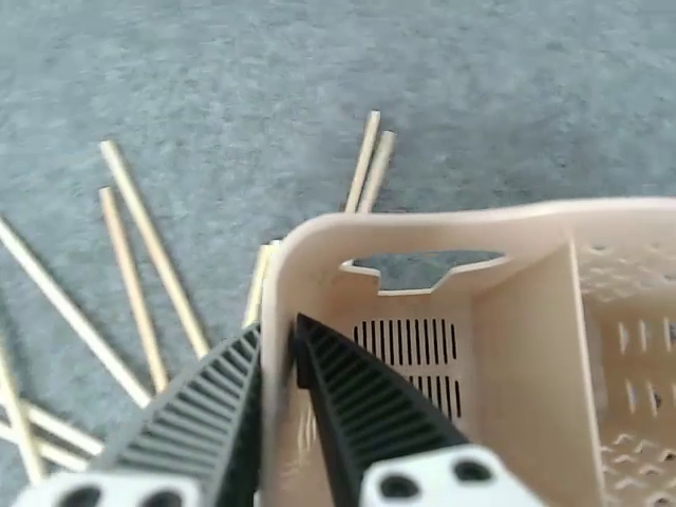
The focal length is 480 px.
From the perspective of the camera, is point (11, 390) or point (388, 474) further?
point (11, 390)

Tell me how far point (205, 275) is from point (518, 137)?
0.645 feet

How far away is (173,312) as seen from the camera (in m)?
0.258

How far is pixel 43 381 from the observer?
249mm

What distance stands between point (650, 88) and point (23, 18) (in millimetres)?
381

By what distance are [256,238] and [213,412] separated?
18.0cm

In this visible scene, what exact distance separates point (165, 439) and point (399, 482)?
42 millimetres

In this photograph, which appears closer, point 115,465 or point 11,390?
point 115,465

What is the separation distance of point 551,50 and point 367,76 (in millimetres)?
115

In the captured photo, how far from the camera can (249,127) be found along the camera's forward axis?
27.8cm

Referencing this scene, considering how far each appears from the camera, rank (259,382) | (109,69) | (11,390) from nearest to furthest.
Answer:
(259,382) < (11,390) < (109,69)

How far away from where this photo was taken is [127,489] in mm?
69

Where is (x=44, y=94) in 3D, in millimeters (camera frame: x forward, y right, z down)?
(278, -170, -93)

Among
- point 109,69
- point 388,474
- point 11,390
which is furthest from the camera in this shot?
point 109,69

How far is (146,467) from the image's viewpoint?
7.9 centimetres

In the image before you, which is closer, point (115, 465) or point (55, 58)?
point (115, 465)

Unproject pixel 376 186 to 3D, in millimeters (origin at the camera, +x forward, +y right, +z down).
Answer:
(273, 23, -39)

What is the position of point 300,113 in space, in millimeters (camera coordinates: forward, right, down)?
(280, -21, -83)

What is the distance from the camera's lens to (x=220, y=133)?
0.276 meters

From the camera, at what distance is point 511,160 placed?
0.915 feet

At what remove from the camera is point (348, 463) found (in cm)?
8.1

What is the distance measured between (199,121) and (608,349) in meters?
0.247

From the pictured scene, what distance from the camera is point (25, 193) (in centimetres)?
26.7
